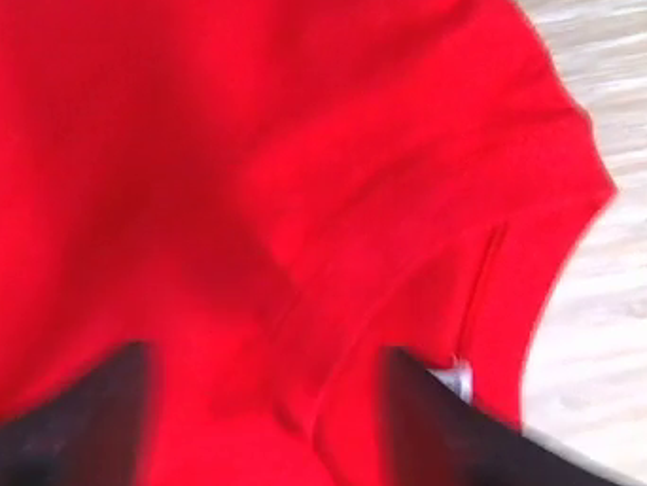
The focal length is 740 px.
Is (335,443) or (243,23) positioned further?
(335,443)

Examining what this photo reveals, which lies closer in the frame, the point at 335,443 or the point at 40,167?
the point at 40,167

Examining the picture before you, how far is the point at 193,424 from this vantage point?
229mm

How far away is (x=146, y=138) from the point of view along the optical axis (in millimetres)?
206

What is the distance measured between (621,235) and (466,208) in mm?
58

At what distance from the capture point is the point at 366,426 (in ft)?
0.79

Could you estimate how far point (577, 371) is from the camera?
25.4 cm

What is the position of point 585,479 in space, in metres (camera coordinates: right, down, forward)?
(0.028, 0.025, 0.080)

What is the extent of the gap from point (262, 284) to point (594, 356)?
0.12 metres

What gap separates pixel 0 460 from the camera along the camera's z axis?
0.262 ft

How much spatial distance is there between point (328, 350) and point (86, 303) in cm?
7.5

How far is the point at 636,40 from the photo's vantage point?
227mm

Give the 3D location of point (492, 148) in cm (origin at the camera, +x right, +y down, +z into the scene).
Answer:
(4.9, -2.7, 22.0)

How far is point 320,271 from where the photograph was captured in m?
0.22

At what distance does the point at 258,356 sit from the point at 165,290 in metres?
0.04

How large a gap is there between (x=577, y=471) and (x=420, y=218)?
143 millimetres

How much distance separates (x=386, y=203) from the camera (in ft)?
0.72

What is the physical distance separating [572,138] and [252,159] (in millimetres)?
94

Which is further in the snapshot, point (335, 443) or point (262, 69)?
point (335, 443)

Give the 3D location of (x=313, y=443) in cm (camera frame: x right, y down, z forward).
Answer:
(-0.3, 6.5, 23.7)

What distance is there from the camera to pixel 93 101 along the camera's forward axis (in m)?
0.20
